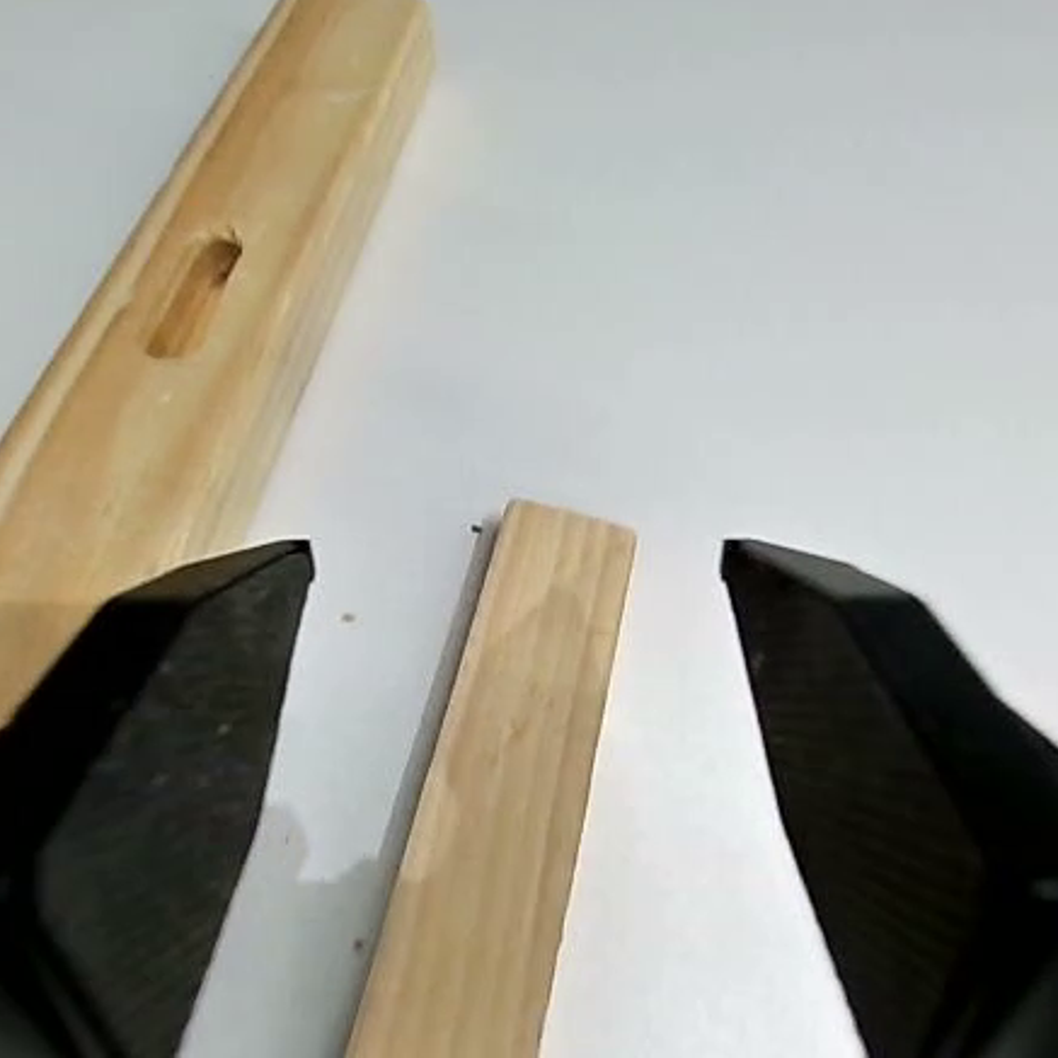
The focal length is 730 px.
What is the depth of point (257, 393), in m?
0.13
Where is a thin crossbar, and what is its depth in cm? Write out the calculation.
Position in the image: (502, 817)
Edge pixels: (424, 775), (583, 816)
Apparent size = sqrt((583 - 424)**2 + (816 - 775)**2) = 164 px
Physical size ~ 2.5 cm
Distance from the camera = focal length * physical size / apparent size = 730 * 2.5 / 164 = 11.1 cm
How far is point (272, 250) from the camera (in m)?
0.14
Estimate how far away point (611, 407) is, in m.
0.16
